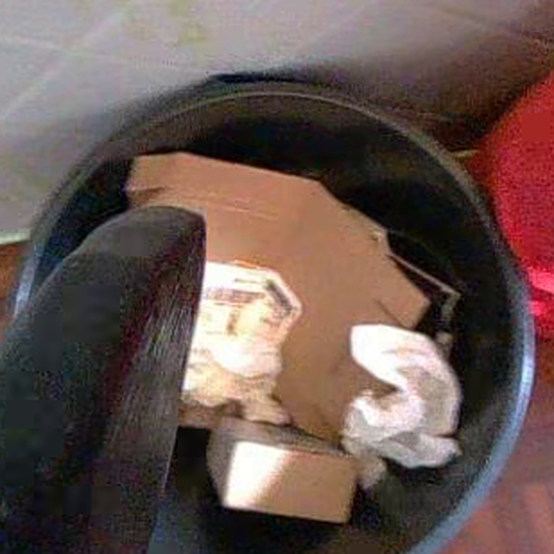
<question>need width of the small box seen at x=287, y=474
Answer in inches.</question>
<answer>2.3in.</answer>
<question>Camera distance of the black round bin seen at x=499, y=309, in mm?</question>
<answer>432mm.</answer>
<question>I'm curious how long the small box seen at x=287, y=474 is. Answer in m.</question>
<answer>0.103m.</answer>
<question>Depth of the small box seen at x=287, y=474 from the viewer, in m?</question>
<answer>0.457m.</answer>
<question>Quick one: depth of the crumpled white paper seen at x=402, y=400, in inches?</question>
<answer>17.7in.</answer>
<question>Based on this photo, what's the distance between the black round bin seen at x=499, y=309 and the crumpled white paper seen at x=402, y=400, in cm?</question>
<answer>8.4cm.</answer>
